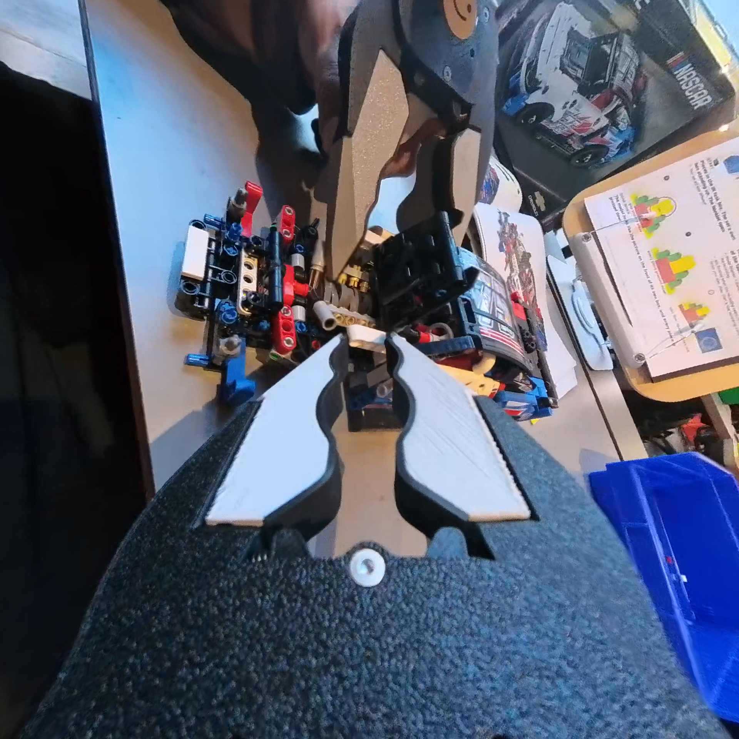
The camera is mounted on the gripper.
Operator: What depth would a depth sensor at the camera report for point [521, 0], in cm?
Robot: 59.5 cm
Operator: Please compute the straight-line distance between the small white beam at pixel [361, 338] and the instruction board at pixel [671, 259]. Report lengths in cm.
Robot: 54.2 cm
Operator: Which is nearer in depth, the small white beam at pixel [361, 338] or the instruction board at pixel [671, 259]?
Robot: the small white beam
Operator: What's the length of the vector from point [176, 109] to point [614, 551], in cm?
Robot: 27.2 cm
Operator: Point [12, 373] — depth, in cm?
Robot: 17.2 cm
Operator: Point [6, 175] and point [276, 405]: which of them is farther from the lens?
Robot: point [6, 175]
